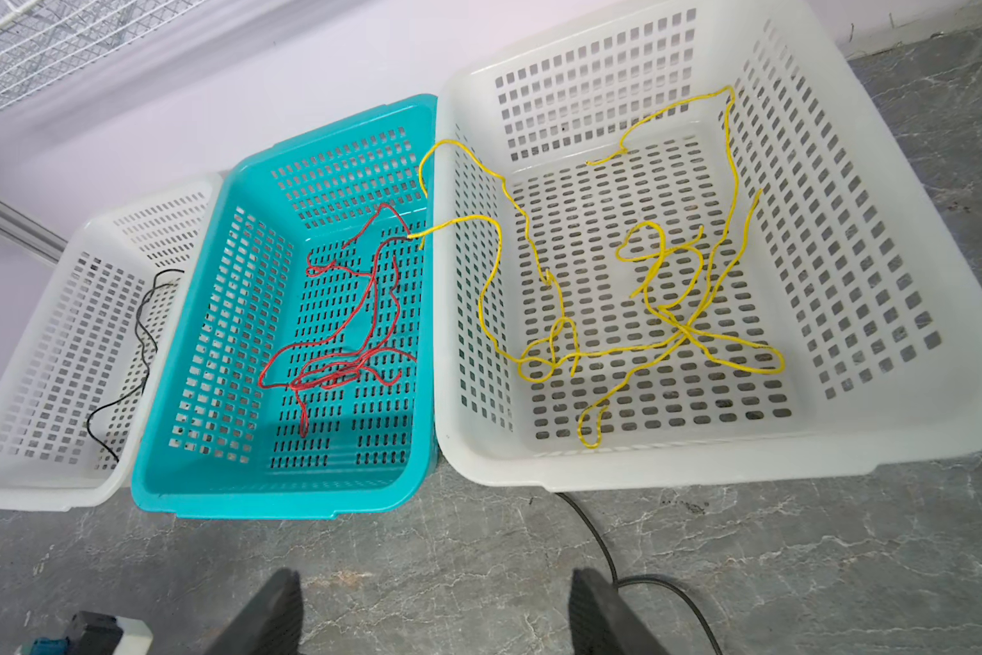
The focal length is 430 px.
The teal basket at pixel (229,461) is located 14.7in from the end effector's fingertips.
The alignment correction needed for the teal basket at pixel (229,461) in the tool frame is 7.5in left and 7.4in down.
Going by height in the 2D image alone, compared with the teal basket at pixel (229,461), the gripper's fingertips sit lower.
